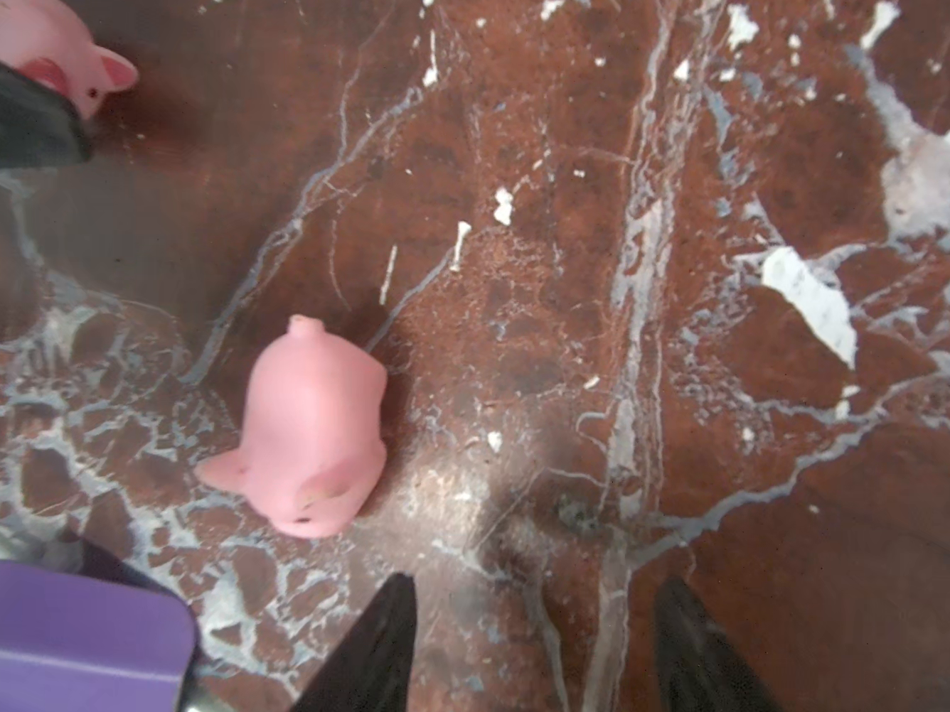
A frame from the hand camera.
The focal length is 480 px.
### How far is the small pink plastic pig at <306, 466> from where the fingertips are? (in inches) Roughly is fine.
I estimate 2 inches.

